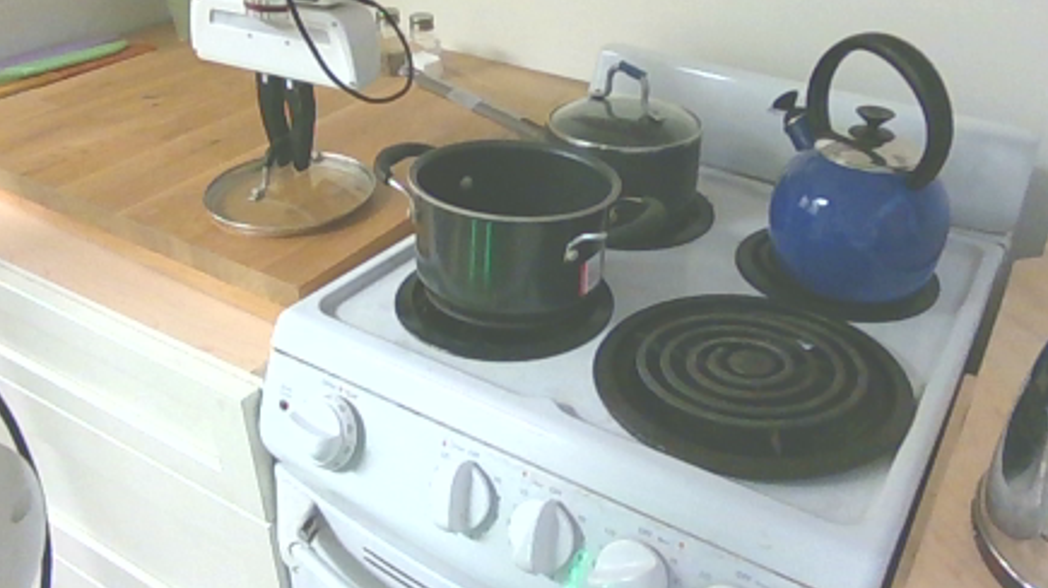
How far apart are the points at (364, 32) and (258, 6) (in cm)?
9.8
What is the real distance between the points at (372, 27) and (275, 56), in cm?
9.9
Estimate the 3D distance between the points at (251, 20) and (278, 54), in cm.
4.1
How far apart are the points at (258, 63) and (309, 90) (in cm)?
5.2
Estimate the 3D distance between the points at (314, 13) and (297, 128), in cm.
13.1
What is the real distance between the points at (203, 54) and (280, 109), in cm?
9.3
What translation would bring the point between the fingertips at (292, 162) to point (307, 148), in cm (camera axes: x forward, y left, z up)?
-0.7, -1.6, 1.4
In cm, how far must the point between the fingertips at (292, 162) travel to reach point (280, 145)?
2.3
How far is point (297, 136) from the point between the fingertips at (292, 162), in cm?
4.0
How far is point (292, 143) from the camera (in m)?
0.93
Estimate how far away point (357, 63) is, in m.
0.85
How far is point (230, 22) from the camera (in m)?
0.90
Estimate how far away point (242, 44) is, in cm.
89.8
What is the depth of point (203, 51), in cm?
92.4
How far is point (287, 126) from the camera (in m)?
0.92
